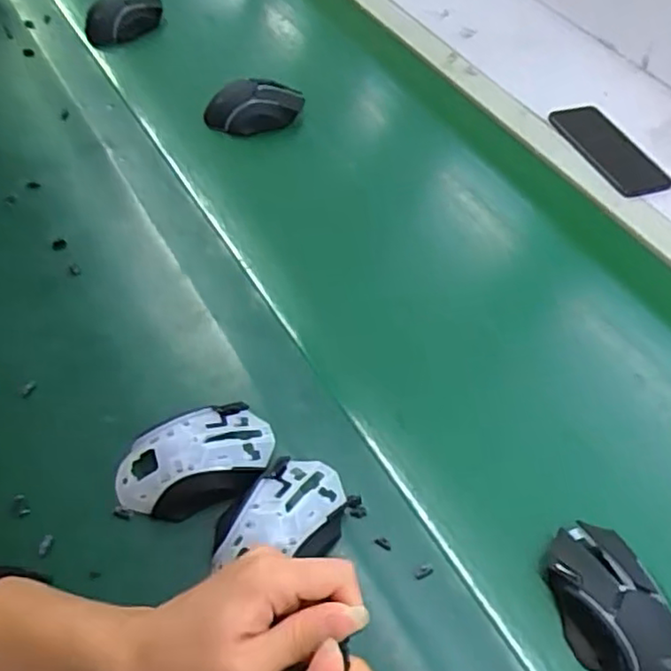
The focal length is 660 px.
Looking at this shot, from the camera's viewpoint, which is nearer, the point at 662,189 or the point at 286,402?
the point at 286,402

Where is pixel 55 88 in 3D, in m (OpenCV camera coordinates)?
(-0.329, -0.290, 0.776)

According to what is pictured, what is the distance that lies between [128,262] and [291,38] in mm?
558

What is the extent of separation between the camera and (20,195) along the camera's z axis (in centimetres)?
66.3

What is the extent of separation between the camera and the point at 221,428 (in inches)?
19.46

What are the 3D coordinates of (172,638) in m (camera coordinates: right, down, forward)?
(-0.080, 0.148, 0.324)

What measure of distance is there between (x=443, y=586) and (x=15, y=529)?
0.998 ft

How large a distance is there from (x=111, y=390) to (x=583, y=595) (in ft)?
1.260

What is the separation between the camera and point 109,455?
50.0 centimetres

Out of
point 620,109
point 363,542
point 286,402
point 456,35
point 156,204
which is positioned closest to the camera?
point 363,542

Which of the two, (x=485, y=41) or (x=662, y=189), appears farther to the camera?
(x=485, y=41)

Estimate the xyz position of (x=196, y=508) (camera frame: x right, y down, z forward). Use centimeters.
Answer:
(-10.0, 12.4, 47.6)

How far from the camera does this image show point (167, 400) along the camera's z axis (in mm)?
534

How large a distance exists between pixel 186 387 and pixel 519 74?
0.720 m

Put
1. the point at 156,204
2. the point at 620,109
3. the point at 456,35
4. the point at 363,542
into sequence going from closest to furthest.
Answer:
the point at 363,542 < the point at 156,204 < the point at 620,109 < the point at 456,35

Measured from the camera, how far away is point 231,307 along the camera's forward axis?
624 mm

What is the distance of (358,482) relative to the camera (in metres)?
0.501

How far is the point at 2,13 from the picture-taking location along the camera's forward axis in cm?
88.0

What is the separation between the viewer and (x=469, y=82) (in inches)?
34.88

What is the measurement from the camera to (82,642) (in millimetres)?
341

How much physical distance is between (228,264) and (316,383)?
160 millimetres

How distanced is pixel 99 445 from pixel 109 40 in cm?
62.4

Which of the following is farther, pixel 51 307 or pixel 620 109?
pixel 620 109
